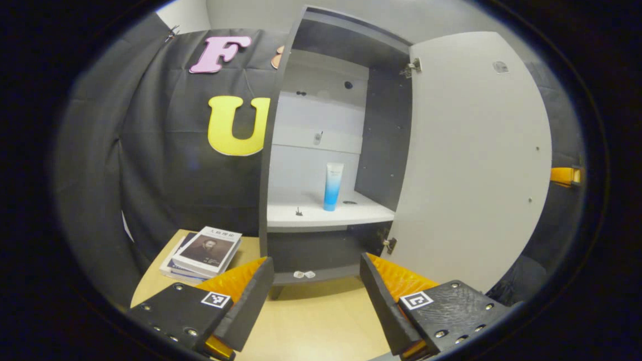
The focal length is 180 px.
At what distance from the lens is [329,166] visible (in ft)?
1.534

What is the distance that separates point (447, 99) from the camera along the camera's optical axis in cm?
32.0

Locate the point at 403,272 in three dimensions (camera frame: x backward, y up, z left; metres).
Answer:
(-0.107, -0.079, -0.063)

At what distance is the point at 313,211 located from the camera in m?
0.473

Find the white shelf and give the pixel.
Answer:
(352,214)

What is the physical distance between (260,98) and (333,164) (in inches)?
25.66

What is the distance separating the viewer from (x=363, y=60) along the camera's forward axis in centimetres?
57.9

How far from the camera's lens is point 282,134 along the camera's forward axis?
636mm

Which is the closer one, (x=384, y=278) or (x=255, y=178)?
(x=384, y=278)

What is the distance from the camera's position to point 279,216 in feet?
1.329

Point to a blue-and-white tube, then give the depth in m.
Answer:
(333, 185), 0.482 m

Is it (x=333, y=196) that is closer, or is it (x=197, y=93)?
(x=333, y=196)

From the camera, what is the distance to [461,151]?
30.5 cm

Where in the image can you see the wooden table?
[307, 317]

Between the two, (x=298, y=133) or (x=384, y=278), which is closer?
(x=384, y=278)

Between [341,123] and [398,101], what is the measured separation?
267 mm

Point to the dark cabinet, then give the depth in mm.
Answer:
(279, 140), 637 mm

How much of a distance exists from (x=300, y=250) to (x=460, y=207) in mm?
513

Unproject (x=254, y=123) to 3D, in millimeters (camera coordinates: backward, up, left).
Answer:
(-811, 326, 333)

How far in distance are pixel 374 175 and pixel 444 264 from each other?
17.19 inches

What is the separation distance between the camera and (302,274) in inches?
17.68
